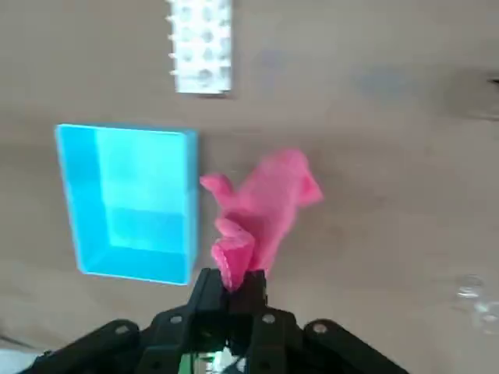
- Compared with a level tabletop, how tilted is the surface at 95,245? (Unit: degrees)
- 85°
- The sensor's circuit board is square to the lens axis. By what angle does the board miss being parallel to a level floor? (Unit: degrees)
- 21°
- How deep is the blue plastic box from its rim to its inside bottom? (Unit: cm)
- 9.6cm
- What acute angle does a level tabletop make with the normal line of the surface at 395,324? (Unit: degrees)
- 90°
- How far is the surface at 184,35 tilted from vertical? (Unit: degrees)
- 89°
